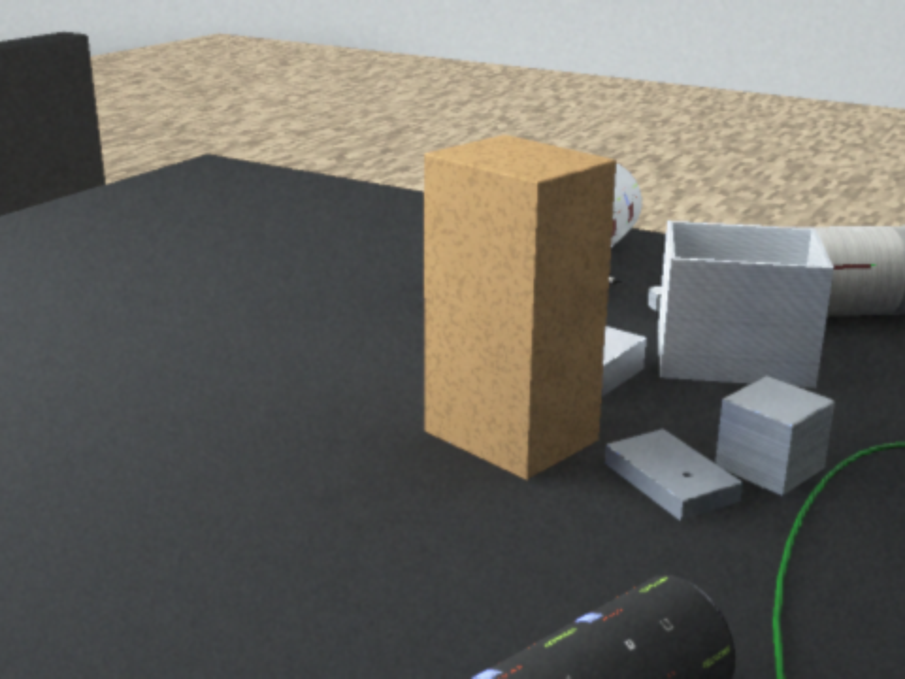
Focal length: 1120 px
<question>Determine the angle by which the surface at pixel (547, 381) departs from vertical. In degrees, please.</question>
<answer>0</answer>
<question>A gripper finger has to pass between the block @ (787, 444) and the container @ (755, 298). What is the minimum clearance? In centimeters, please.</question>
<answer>8.4</answer>
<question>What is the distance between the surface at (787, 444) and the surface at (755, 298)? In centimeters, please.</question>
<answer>14.9</answer>
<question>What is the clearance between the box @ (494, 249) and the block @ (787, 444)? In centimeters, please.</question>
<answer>7.2</answer>
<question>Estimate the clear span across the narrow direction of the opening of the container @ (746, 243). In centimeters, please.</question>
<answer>7.8</answer>
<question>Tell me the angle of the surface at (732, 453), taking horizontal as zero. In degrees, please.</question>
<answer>90</answer>
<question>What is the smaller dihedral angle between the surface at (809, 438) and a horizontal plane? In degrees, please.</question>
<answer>90</answer>
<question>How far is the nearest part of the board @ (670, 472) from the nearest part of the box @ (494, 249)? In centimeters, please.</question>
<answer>1.9</answer>
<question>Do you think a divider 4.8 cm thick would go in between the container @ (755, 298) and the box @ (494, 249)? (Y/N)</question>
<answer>Y.</answer>
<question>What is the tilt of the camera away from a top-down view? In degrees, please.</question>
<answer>67</answer>
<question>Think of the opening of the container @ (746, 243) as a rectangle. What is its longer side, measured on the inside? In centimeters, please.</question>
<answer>9.8</answer>
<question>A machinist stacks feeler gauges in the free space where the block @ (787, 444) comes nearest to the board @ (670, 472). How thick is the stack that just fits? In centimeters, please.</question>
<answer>1.3</answer>
